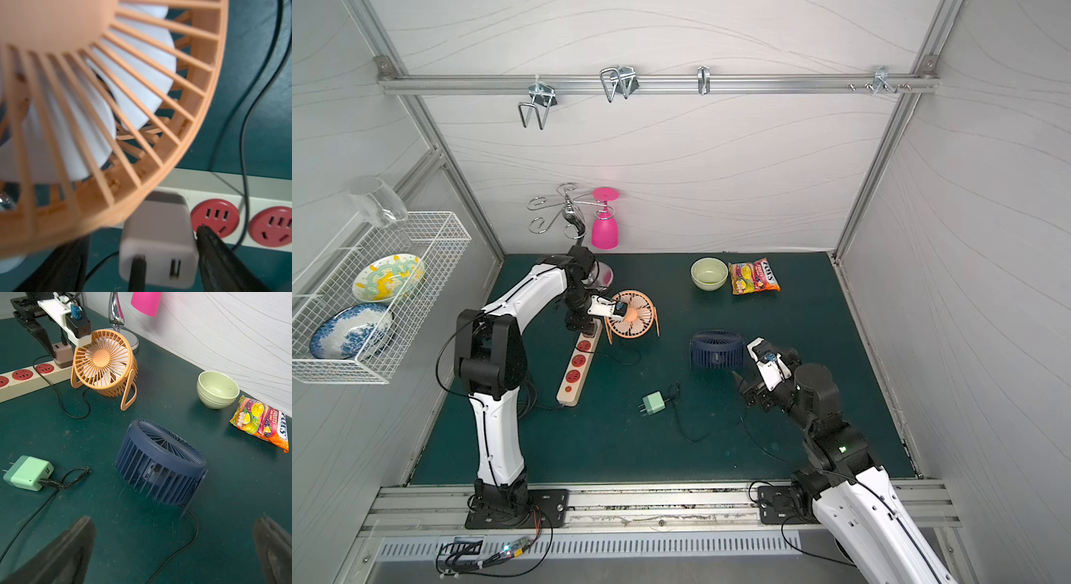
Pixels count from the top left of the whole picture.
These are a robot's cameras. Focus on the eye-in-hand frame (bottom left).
(1) For the TCP to reach the orange desk fan at (103,360), what translation is needed in the TCP frame? Measure in cm.
Solution: left by 15.4 centimeters, up by 5.4 centimeters, forward by 33.5 centimeters
(2) Is the mint-green adapter at (27,472) within a radius of 16 centimeters around the gripper fingertips? (yes/no)
Solution: no
